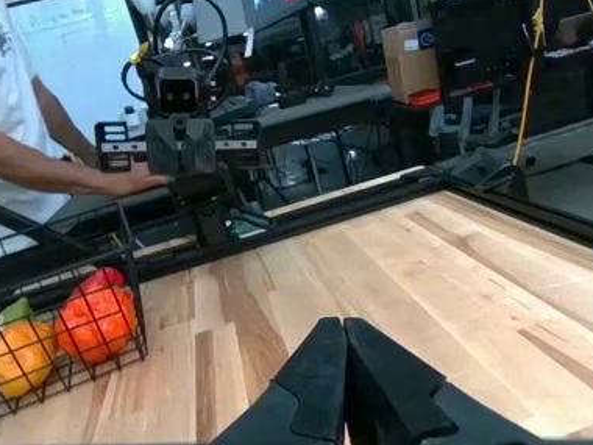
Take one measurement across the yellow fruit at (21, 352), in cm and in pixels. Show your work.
True span: about 6.9 cm
Edges: (4, 327), (41, 382)
Span in pixels = sqrt((41 - 4)^2 + (382 - 327)^2) = 66 px
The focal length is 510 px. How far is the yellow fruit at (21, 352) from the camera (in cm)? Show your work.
Depth = focal length * true span / span in pixels = 510 * 6.9 / 66 = 53.3 cm
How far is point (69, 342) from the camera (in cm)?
52.5
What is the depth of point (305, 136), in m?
1.079
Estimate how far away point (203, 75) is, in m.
0.572
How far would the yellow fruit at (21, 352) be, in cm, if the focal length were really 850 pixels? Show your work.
Depth = focal length * true span / span in pixels = 850 * 6.9 / 66 = 88.9 cm
